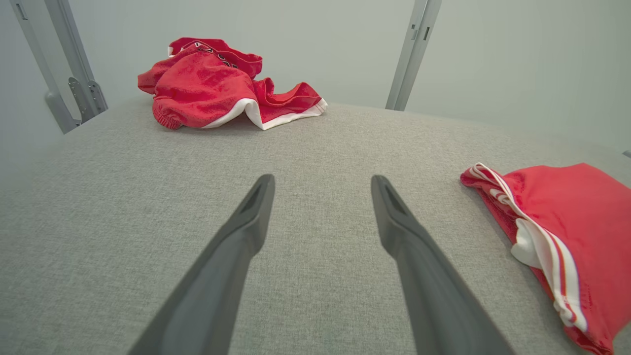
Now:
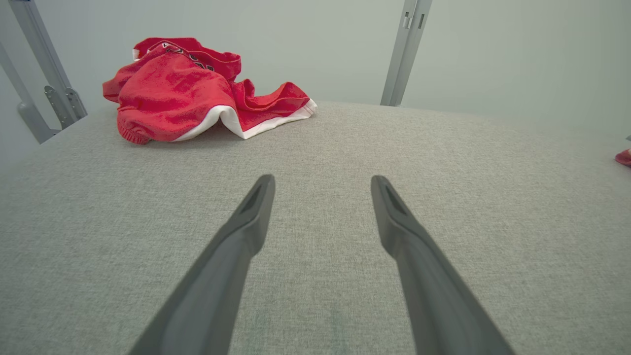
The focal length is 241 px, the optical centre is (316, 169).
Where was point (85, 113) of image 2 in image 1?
[105, 105]
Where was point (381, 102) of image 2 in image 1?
[386, 107]
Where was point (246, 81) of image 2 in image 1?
[267, 79]
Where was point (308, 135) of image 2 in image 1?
[319, 129]
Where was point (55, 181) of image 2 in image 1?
[99, 156]
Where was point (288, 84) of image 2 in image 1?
[302, 84]
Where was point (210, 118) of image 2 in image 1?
[237, 108]
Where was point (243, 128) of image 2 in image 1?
[263, 120]
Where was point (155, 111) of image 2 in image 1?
[187, 101]
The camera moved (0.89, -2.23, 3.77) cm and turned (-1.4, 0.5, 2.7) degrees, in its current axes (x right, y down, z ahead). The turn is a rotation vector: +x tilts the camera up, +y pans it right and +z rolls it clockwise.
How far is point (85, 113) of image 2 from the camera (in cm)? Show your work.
Match in image 1: (105, 105)
Lens distortion: too large to triangulate
Depth ≈ 75.4 cm
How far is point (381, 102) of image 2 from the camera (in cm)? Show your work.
Match in image 1: (386, 107)
Lens distortion: small
Corrected for the turn = (386, 107) rotated by (1.4, -0.5, -2.7) degrees = (381, 98)
Parallax in y = 98 - 102 = -4 px, too small to triangulate
Depth ≈ 78.1 cm
